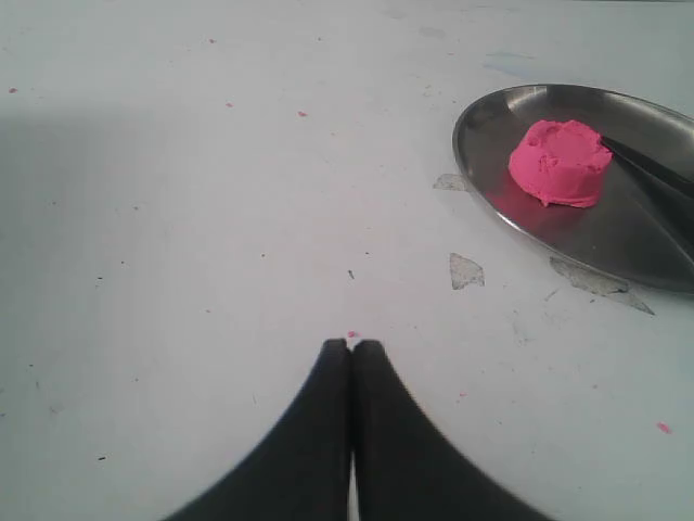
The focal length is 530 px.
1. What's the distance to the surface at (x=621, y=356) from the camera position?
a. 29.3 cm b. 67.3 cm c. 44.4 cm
a.
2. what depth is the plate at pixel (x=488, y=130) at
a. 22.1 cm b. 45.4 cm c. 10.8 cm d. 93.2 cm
b.
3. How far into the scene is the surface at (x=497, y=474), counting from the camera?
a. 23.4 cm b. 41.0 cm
a.
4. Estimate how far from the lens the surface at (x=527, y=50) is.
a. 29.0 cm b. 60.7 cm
b.
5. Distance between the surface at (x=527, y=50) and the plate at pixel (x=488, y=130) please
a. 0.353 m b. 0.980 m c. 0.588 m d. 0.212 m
d.
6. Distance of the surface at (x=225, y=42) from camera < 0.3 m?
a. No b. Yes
a.
